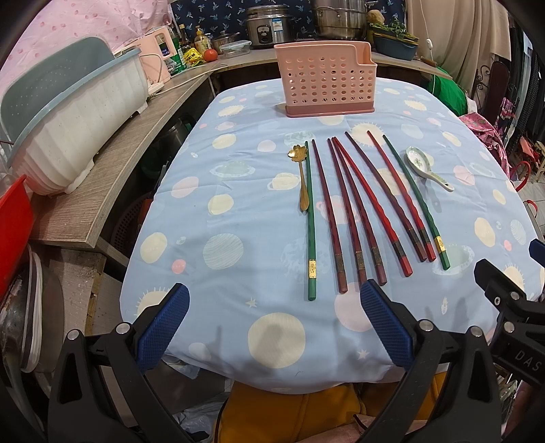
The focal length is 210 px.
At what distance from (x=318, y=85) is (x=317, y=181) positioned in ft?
0.657

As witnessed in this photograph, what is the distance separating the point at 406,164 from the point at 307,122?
19.2 cm

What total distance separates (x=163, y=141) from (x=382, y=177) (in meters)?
0.647

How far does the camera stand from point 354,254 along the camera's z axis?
20.0 centimetres

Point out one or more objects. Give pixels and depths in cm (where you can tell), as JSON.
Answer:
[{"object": "small gold spoon", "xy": [301, 181], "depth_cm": 27.0}, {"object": "wooden counter", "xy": [112, 181], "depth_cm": 24.7}, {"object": "pink perforated utensil holder", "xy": [325, 85], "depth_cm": 31.4}, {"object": "white ceramic spoon", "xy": [424, 167], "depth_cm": 24.7}, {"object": "white dish rack", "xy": [72, 116]}, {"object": "blue patterned tablecloth", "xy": [238, 211], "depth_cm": 25.7}]

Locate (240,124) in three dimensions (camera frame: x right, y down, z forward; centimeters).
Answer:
(-6.6, -19.5, 38.8)

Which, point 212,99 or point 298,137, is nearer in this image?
point 298,137

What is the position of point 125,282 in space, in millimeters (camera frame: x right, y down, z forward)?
(-198, 83, 223)

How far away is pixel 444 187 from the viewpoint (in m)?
0.194

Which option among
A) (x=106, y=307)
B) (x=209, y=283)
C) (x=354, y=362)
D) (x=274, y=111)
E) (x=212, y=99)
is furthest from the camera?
(x=212, y=99)

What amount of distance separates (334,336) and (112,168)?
1.308ft

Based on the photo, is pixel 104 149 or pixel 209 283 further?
pixel 104 149

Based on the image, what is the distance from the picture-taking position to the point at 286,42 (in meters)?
0.786

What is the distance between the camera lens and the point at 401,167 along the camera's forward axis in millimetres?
258

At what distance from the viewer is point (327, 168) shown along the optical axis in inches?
10.90

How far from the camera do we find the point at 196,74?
552mm

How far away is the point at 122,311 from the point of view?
0.200 metres

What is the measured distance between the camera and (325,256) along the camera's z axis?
207mm
